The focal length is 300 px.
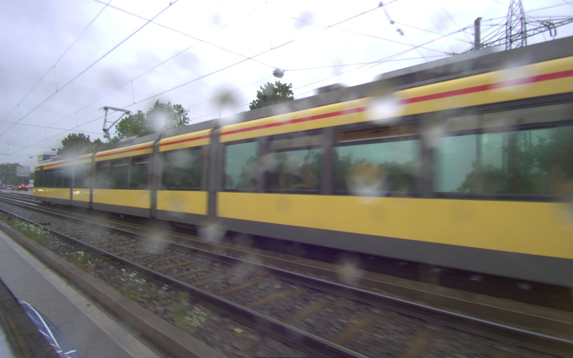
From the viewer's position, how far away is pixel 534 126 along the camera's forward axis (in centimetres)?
543

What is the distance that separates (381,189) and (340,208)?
2.70 ft

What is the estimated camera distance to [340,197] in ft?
17.8

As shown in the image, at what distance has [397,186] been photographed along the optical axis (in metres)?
4.78

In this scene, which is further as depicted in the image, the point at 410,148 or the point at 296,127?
the point at 296,127

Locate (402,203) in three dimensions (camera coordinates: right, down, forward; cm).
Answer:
(190, 40, 470)

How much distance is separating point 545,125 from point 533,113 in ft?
0.91

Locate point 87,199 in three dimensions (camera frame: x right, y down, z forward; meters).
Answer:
(-9.65, 1.06, 14.80)

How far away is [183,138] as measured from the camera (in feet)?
30.8

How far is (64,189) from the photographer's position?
17843mm

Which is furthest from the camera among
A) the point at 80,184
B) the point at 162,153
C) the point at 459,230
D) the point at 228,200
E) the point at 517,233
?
the point at 80,184

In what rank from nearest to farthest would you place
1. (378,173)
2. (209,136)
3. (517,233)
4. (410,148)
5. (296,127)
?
1. (517,233)
2. (410,148)
3. (378,173)
4. (296,127)
5. (209,136)

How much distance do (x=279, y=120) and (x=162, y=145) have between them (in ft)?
17.2

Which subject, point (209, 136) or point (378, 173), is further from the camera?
point (209, 136)

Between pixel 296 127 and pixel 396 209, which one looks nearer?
pixel 396 209

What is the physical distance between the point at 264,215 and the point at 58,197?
59.3ft

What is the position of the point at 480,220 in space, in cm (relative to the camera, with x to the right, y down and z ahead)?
(269, 56, 404)

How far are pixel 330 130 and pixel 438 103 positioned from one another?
190cm

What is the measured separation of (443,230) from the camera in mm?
4301

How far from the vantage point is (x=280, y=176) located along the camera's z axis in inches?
253

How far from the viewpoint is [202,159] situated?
8.33 metres

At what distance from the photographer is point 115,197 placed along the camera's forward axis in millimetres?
12556

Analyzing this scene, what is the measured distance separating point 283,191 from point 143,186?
21.2 ft
